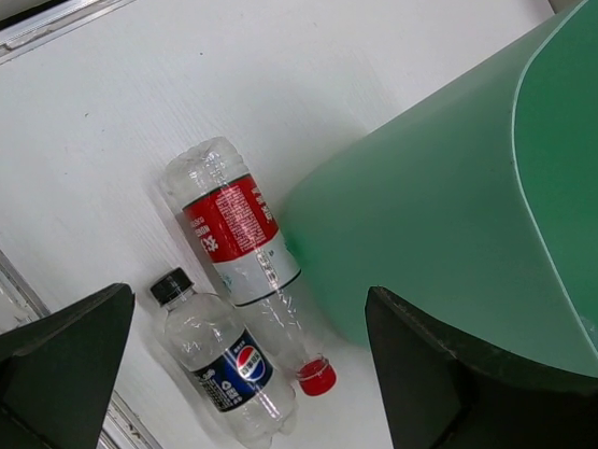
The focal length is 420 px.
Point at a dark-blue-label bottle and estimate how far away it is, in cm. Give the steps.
Pixel: (225, 365)
Opposite edges: (158, 279), (277, 432)
Size in pixels = sqrt((277 - 158)^2 + (432 - 279)^2) = 194 px
Real size: about 15.0 cm
Depth = focal length * real size / size in pixels = 420 * 15.0 / 194 = 32.5 cm
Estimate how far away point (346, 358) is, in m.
0.407
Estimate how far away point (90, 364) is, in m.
0.116
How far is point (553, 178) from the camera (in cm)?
32.8
